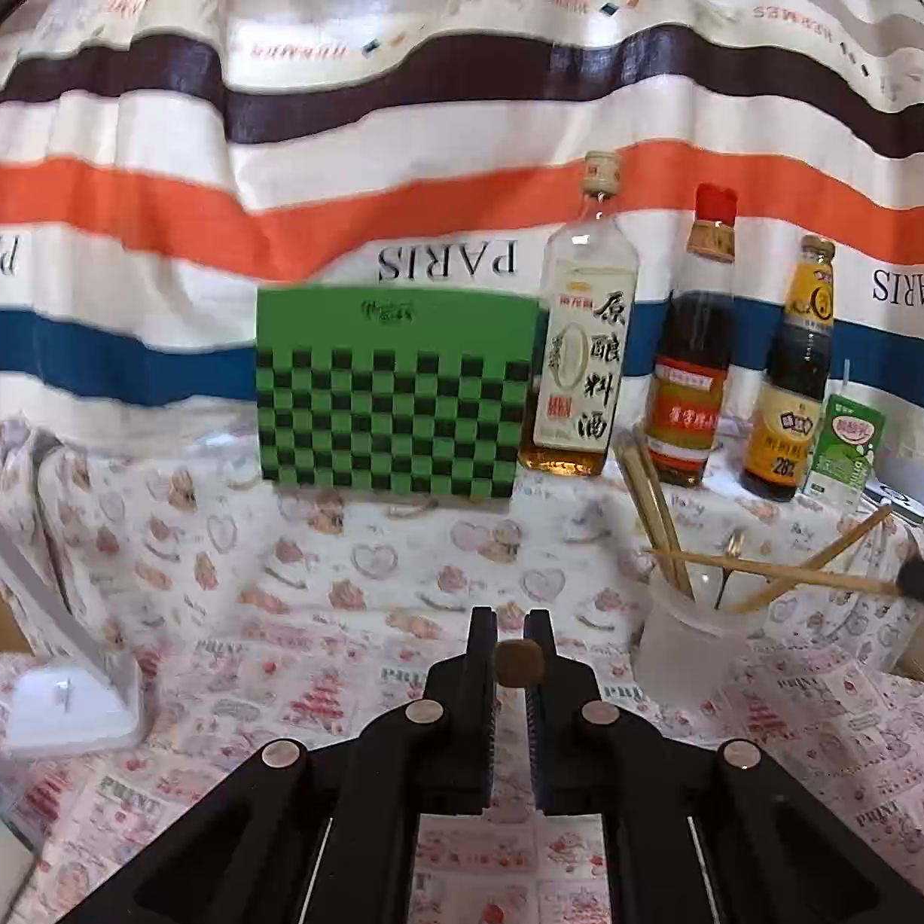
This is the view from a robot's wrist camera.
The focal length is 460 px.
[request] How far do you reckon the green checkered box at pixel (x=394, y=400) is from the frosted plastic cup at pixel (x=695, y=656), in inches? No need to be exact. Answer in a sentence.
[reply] The direct distance between the green checkered box at pixel (x=394, y=400) and the frosted plastic cup at pixel (x=695, y=656) works out to 11 inches.
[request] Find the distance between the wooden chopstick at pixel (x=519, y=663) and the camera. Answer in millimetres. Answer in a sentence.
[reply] The camera is separated from the wooden chopstick at pixel (x=519, y=663) by 93 millimetres.
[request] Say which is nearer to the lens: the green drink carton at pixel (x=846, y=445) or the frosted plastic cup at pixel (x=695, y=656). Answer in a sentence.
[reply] Of the green drink carton at pixel (x=846, y=445) and the frosted plastic cup at pixel (x=695, y=656), the lower depth value goes to the frosted plastic cup.
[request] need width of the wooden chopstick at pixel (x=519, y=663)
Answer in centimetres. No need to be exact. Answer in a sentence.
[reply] To fit around the wooden chopstick at pixel (x=519, y=663), the fingers should spread 1 centimetre.
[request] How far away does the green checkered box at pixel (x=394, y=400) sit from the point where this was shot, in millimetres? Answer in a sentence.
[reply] The range from the camera to the green checkered box at pixel (x=394, y=400) is 269 millimetres.
